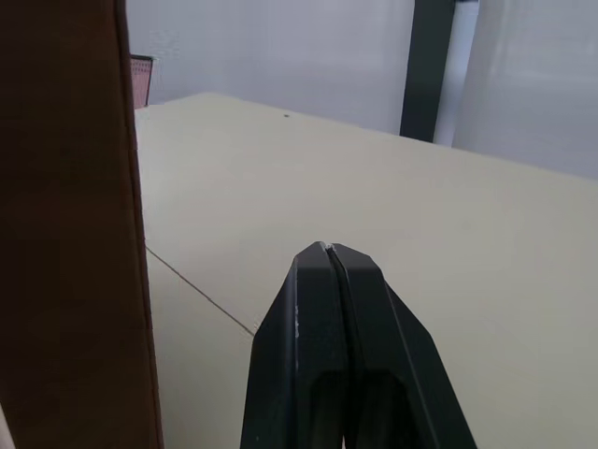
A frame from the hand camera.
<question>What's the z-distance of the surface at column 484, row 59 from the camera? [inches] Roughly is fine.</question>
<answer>Roughly 23 in</answer>
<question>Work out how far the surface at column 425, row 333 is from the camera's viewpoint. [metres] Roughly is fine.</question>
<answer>Roughly 0.07 m</answer>
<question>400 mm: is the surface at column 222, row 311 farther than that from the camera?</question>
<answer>No</answer>
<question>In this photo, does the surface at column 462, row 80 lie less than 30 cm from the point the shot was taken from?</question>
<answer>No</answer>
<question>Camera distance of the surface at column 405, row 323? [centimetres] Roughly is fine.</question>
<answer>Roughly 7 cm</answer>
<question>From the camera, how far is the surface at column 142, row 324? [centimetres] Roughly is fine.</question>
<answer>Roughly 8 cm</answer>
